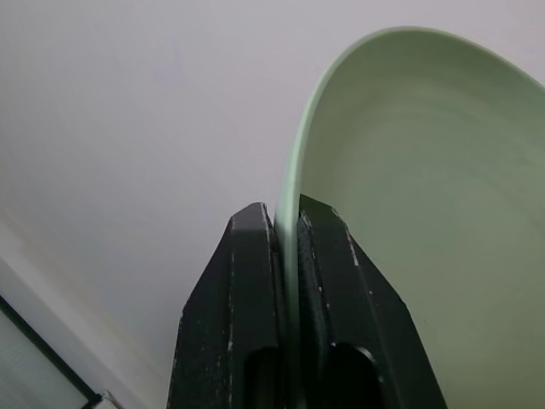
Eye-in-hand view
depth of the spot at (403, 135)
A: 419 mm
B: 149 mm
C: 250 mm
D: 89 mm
B
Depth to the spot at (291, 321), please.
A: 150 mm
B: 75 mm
B
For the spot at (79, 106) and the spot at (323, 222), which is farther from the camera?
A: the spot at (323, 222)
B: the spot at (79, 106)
B
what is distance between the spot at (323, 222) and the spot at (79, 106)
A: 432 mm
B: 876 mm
B
